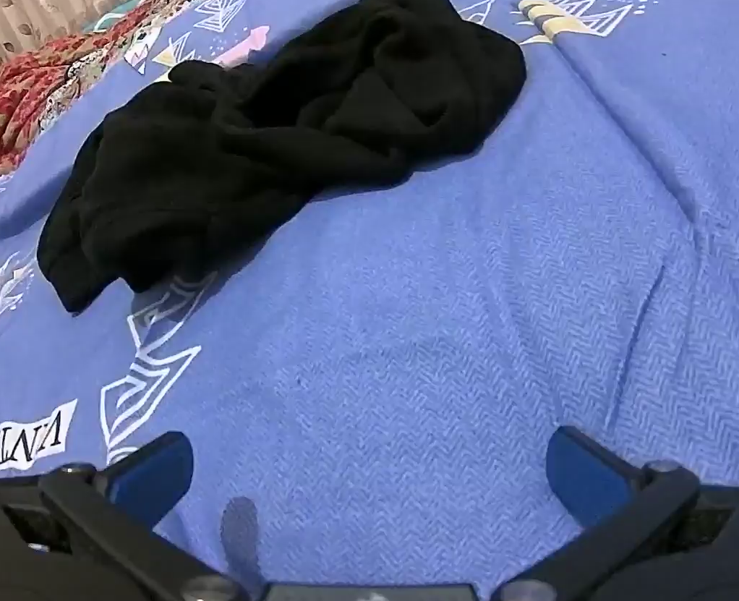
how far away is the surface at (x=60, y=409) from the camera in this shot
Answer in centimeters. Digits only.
27.4
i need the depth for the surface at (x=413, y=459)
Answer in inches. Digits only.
5.8
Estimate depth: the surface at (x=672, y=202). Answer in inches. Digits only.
6.4
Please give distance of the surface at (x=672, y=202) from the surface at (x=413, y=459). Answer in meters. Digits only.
0.122
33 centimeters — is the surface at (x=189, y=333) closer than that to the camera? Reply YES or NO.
YES.
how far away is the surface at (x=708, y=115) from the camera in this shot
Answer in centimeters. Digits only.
18.2
